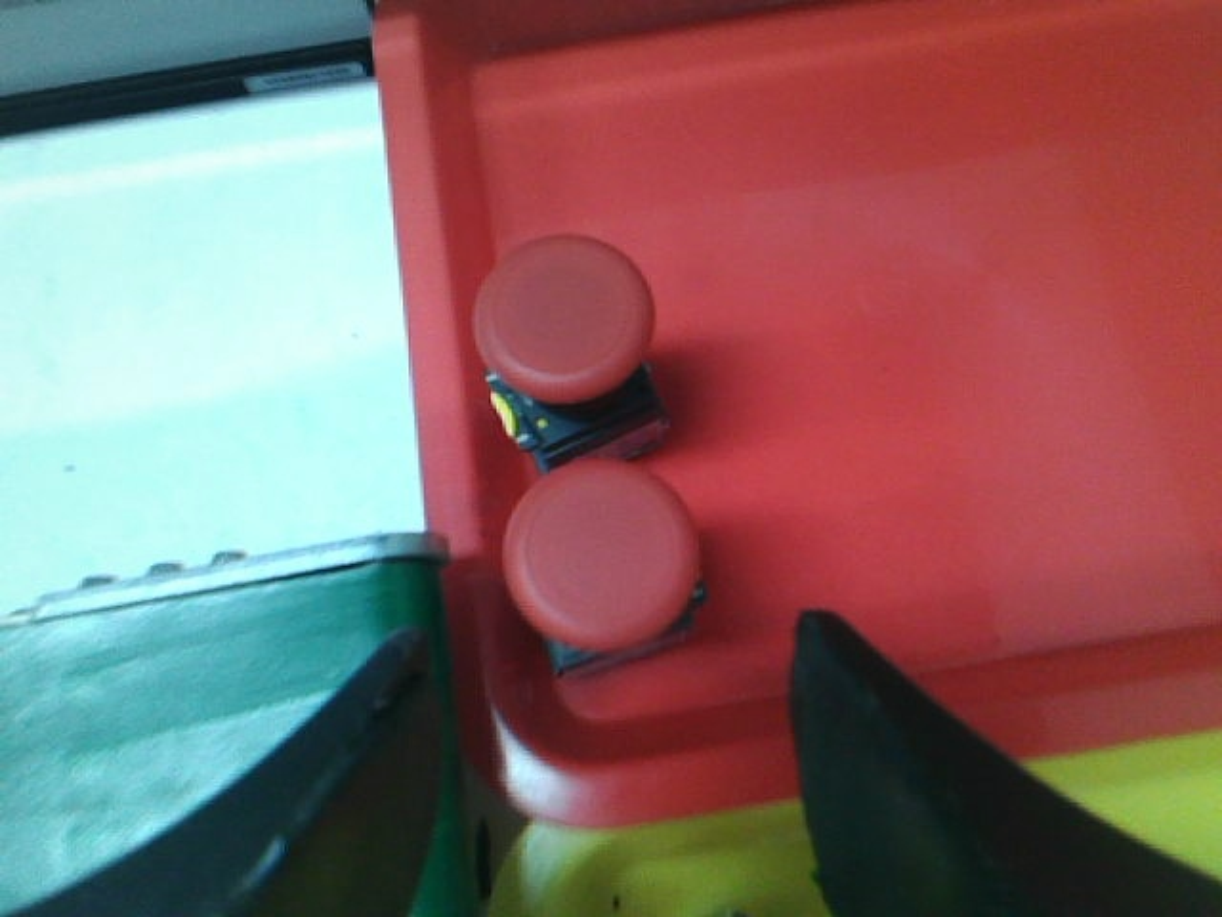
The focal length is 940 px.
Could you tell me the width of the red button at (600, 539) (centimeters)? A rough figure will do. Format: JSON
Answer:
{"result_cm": 4}
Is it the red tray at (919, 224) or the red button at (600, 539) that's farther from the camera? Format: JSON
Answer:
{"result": "red tray"}
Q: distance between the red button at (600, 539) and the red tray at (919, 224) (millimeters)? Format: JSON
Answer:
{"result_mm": 161}
